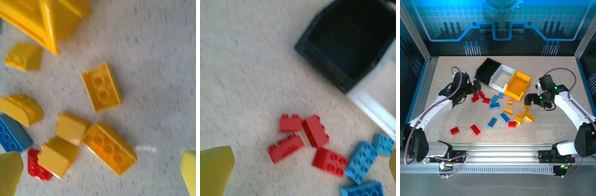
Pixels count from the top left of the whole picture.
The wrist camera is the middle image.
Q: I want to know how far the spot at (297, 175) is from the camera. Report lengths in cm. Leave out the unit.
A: 24.1
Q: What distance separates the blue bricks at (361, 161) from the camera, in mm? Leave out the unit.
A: 248
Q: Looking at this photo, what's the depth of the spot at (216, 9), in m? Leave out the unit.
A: 0.288
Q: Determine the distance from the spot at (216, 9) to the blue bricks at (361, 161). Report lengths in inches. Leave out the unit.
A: 14.1
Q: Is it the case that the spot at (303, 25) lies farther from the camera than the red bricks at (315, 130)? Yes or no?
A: yes
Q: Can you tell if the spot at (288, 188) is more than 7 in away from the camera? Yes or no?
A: yes
